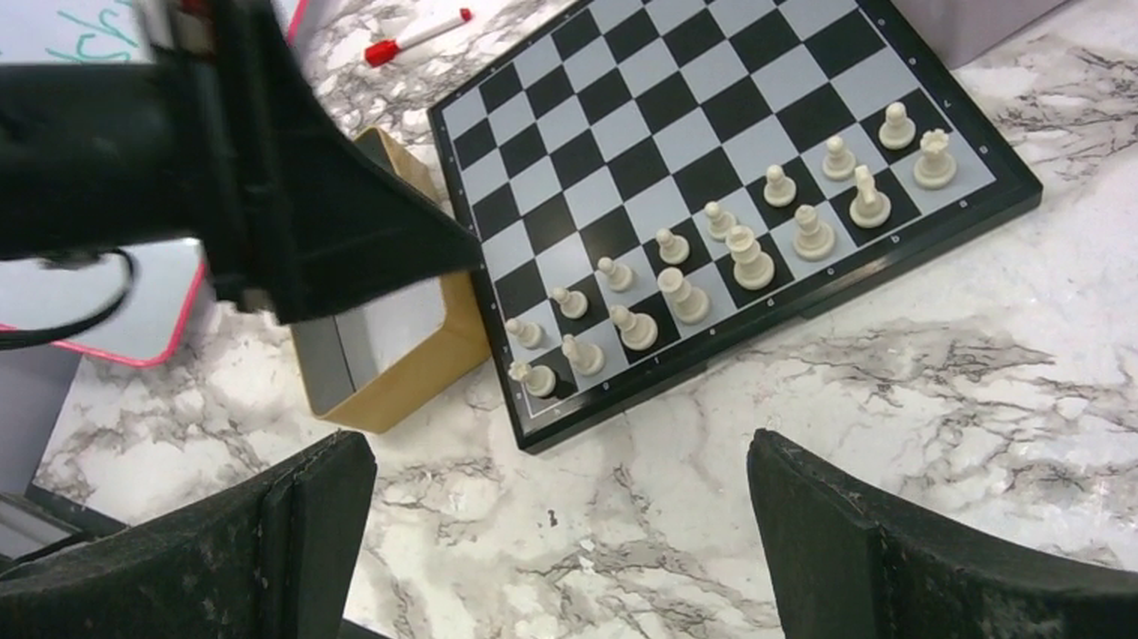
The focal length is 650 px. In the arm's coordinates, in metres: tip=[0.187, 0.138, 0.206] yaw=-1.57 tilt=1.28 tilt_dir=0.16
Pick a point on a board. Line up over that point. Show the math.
Board: pixel (626, 120)
Going straight down, the gripper lands at: (761, 532)
Gap right in the picture ≈ -0.050 m
Gap up in the picture ≈ 0.244 m
Picture right, in the arm's axes = (cos(yaw), sin(yaw)) = (cos(-1.57), sin(-1.57)) = (0.001, -1.000)
Picture up, in the arm's axes = (-sin(yaw), cos(yaw)) = (1.000, 0.001)
Move = gap right × picture right + gap up × picture up = -0.050 × (0.001, -1.000) + 0.244 × (1.000, 0.001) = (0.244, 0.050) m
New position = tip + move = (0.187, 0.138) + (0.244, 0.050) = (0.431, 0.188) m
Distance to move = √(0.244² + 0.050²) = 0.249 m
Lined up before moving (within 0.02 m)? 0.249 ≥ 0.02, so no
